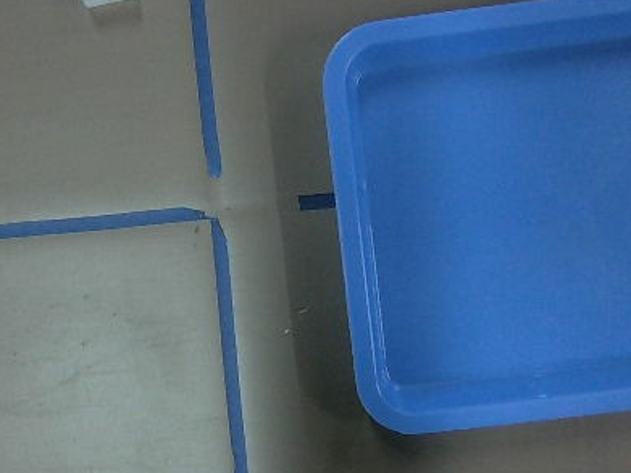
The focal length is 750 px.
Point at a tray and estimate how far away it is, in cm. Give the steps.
Location: (536, 152)
Opposite edges: (527, 2), (573, 416)
Size in the image = √((573 − 527)² + (416 − 2)²) = 417 px
Real size ≈ 26.7 cm
Depth = focal length × real size / size in the image = 750 × 26.7 / 417 = 48.0 cm
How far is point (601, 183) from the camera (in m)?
0.502
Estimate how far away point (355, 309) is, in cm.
48.5
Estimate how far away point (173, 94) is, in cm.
51.2
